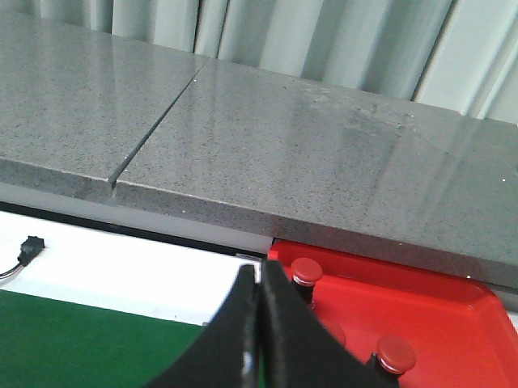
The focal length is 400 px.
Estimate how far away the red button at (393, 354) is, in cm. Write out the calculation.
Actual size ≈ 3.7 cm
Endpoints: (377, 354), (414, 354)
Size in the image = 414 − 377 = 37 px
Depth = focal length × actual size / size in the image = 400 × 3.7 / 37 = 40.0 cm
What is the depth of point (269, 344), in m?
0.084
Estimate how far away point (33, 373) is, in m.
0.321
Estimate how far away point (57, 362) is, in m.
0.332
